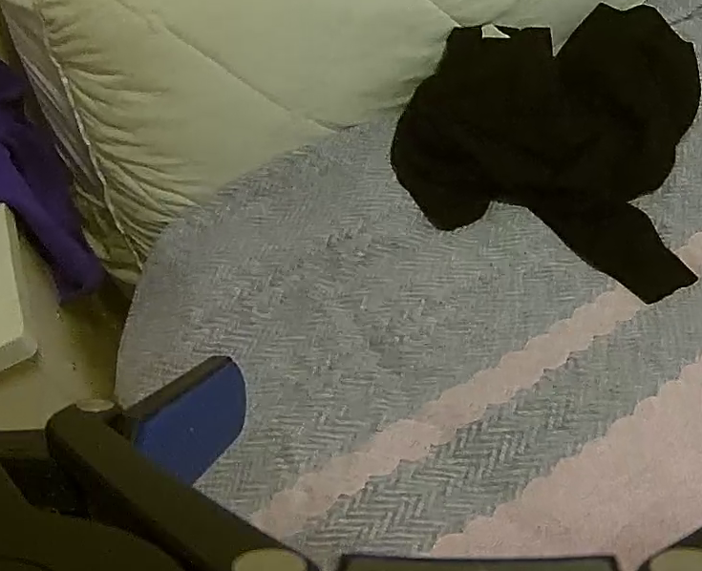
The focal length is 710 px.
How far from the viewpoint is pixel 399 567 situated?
0.219ft

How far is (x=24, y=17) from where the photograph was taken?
1.817 ft

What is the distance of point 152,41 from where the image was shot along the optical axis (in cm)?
56.8

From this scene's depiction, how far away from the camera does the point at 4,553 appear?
0.067 m

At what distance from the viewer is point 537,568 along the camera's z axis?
0.211 ft

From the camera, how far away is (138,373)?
0.611 metres

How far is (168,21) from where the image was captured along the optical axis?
56.8 cm

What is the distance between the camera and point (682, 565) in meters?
0.061

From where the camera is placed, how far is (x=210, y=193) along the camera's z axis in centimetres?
68.7
